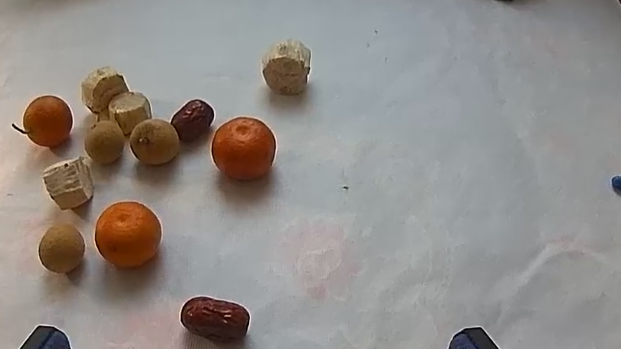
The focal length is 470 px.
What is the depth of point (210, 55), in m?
0.328
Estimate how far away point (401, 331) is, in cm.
19.6
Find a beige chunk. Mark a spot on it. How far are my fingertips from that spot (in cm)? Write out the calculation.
Where the fingertips would meet: pixel (254, 331), depth ≈ 12.9 cm
Beige chunk: pixel (67, 181), depth ≈ 23.4 cm
Forward = object depth − fingertip depth = 23.4 − 12.9 = 10.5 cm
Right of the fingertips ≈ -9.7 cm
Down from the fingertips ≈ -4.7 cm
Distance = √(forward² + right² + down²) = √(10.5² + (-9.7)² + (-4.7)²) = 15.0 cm
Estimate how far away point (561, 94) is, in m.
0.286
